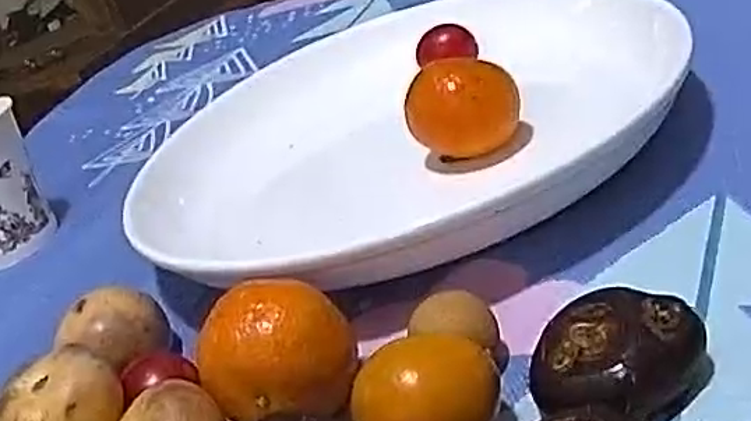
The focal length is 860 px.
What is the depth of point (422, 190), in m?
0.347
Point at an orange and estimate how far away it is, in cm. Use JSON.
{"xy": [278, 345], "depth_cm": 23.7}
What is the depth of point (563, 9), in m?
0.411
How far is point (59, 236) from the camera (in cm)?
46.6
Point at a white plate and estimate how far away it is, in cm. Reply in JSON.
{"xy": [302, 174], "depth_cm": 39.9}
